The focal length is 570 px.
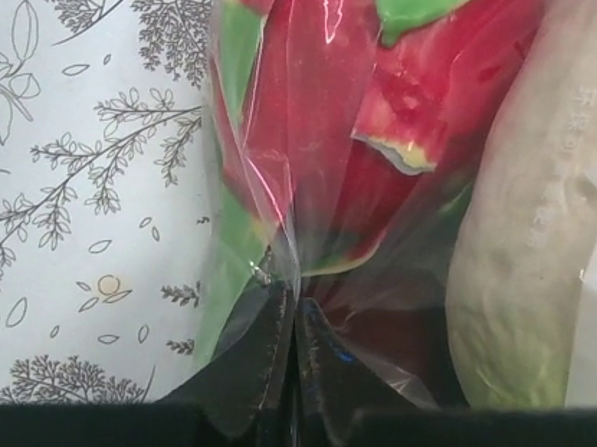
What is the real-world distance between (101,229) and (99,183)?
1.6 centimetres

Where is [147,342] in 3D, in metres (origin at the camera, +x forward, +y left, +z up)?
(0.204, 0.055, -0.043)

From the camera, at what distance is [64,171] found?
197 millimetres

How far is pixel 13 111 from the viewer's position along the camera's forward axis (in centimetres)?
19.4

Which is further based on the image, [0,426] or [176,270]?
[176,270]

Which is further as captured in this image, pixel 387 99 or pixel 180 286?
pixel 180 286

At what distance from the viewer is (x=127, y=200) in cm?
20.2

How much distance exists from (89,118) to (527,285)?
155mm

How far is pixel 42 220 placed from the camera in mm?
196

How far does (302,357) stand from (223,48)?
8.5 cm

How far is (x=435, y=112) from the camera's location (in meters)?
0.134

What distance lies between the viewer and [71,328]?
19.8cm

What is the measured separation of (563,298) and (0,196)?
17.7cm

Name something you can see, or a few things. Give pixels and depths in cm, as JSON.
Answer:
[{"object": "red-and-green fruit", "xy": [383, 76], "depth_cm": 13.1}, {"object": "pale vegetable", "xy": [541, 219], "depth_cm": 11.5}]

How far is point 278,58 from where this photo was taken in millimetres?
137

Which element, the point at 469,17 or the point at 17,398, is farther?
the point at 17,398

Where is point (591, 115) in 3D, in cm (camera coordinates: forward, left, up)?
(11.0, -5.7, 2.1)

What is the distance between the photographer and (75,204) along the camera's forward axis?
198mm
